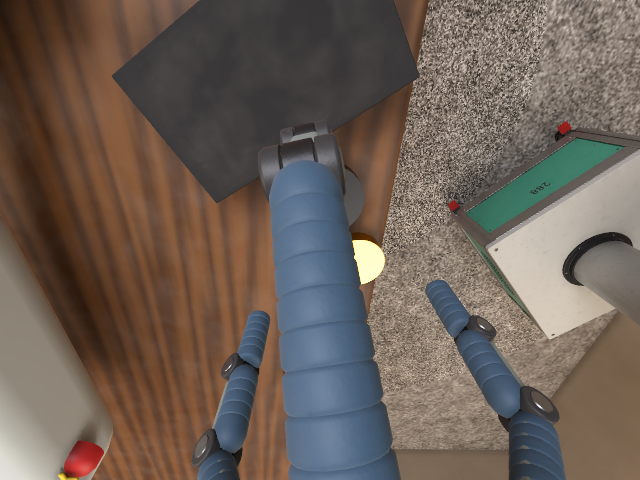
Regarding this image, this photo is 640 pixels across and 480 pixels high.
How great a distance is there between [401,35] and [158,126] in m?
0.217

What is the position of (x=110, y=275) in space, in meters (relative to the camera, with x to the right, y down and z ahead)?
(-0.285, 0.048, 0.374)

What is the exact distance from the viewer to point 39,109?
27.5 centimetres

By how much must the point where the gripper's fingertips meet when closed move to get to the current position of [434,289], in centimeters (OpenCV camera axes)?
(6.3, 1.9, 0.1)

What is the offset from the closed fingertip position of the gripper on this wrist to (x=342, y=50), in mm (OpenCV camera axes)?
(7, -164, 44)

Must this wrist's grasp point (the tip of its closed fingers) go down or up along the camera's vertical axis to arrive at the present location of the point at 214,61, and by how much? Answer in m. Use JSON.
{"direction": "up", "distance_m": 0.157}

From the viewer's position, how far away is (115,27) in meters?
0.245

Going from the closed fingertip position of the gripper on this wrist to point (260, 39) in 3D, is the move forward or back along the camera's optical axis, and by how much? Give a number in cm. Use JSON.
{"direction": "forward", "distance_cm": 3.9}

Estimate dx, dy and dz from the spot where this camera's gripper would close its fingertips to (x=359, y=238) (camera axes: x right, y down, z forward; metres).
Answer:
(0.038, -0.015, 0.160)

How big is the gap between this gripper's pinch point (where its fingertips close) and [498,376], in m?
0.099

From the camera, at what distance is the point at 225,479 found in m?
0.108

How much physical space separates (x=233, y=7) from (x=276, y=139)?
0.318 ft

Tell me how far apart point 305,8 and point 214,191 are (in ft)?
0.560

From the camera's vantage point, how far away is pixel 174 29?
0.691 ft

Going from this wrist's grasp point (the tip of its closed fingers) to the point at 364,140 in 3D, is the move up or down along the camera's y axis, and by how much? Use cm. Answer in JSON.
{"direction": "up", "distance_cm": 12.0}

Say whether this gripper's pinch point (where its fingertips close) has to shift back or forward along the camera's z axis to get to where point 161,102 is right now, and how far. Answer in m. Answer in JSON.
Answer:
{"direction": "forward", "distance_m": 0.059}

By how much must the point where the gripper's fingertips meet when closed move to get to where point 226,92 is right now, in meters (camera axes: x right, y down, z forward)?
(-0.090, -0.137, 0.056)

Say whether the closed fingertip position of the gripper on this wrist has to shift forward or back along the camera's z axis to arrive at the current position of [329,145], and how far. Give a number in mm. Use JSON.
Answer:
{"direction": "back", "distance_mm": 117}

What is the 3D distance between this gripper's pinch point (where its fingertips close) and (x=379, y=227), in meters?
0.185

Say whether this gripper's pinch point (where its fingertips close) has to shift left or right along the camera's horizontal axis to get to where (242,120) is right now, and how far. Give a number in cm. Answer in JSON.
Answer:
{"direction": "left", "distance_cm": 7.9}
